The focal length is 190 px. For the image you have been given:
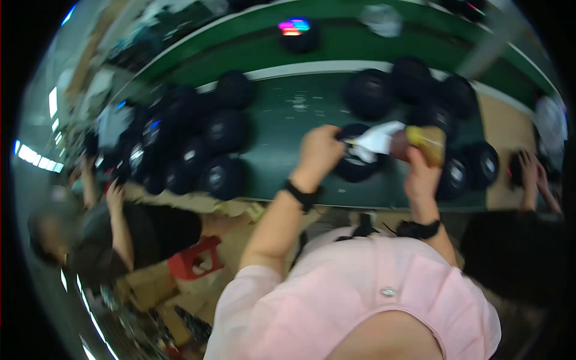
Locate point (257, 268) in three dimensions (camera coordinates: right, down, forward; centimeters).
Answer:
(-6.0, 13.2, 25.6)

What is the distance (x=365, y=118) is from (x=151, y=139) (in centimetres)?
64.5

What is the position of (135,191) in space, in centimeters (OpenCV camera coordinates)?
(-80.3, 4.5, 66.0)

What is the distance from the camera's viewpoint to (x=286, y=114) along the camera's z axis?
1.695ft

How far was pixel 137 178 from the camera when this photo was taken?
2.082 ft

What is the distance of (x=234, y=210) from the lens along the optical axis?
1427mm

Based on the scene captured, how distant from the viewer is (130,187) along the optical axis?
679 millimetres

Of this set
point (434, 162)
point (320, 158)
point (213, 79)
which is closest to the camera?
point (434, 162)

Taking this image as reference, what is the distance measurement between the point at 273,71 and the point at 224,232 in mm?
1395

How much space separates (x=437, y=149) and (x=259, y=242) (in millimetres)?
347

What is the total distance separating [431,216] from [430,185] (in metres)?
0.062

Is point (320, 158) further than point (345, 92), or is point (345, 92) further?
point (345, 92)

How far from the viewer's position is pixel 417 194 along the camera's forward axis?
0.917 feet

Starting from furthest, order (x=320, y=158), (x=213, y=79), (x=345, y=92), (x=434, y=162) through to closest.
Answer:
(x=213, y=79)
(x=345, y=92)
(x=320, y=158)
(x=434, y=162)

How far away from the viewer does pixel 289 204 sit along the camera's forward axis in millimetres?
325

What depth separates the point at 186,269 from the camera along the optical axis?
113.8 centimetres

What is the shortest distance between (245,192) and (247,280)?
13.03 inches

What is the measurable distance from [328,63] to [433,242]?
0.505 meters

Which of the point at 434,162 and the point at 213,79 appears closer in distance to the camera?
the point at 434,162

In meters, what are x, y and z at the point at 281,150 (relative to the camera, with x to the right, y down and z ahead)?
(-0.042, -0.092, 0.528)

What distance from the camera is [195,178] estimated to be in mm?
551

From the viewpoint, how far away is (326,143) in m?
0.340
